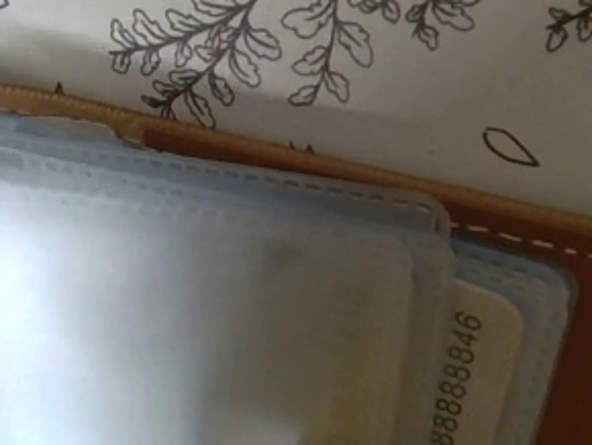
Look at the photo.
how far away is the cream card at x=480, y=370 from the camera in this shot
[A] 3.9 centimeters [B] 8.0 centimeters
B
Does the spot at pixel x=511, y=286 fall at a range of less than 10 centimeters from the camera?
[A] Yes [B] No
A
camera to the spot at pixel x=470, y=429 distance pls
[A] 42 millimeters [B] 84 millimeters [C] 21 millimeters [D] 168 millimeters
B
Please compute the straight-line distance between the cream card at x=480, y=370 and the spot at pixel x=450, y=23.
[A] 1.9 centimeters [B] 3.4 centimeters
B
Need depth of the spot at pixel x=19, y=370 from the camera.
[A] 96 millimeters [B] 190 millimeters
A
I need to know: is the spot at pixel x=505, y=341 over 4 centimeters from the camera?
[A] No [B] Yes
B
